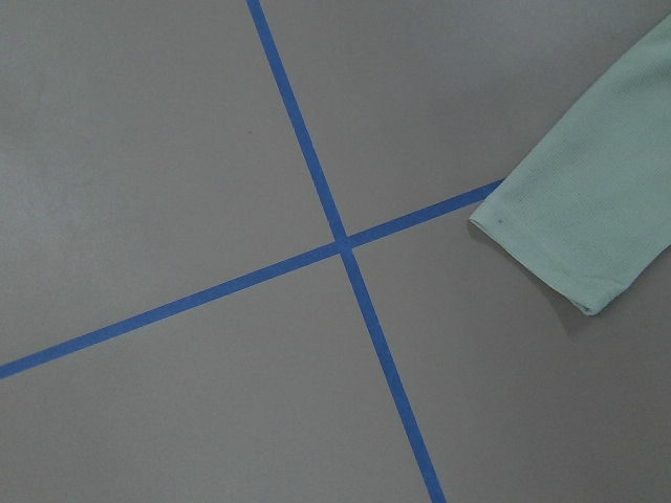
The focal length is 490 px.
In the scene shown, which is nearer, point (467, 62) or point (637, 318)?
point (637, 318)

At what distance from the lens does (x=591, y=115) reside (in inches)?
14.72

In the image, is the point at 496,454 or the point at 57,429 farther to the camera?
the point at 57,429

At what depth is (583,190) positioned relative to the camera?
0.367 meters

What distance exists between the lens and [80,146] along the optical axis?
401 mm

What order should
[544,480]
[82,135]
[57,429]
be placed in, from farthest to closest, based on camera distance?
[82,135], [57,429], [544,480]

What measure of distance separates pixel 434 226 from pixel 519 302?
8.4 cm

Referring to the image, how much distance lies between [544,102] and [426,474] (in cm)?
29.6

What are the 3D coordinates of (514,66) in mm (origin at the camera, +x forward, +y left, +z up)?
(384, -141, 148)

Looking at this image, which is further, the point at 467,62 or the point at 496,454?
the point at 467,62

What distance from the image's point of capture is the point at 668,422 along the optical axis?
347 millimetres

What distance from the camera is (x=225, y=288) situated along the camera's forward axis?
1.245 feet

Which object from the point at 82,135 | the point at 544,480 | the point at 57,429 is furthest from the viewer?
the point at 82,135

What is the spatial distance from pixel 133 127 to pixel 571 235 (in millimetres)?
355

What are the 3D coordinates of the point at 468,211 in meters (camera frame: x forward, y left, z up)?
(0.374, -0.101, 0.033)

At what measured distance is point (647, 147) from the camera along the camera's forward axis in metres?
0.368

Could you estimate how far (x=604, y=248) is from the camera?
0.360 meters

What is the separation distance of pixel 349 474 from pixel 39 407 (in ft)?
0.807

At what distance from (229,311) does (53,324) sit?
0.141 meters

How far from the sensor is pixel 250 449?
0.365 metres

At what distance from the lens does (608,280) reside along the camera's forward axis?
0.355 meters

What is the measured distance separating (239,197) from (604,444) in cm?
32.7

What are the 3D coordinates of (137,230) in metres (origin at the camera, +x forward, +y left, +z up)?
(0.390, 0.158, 0.019)
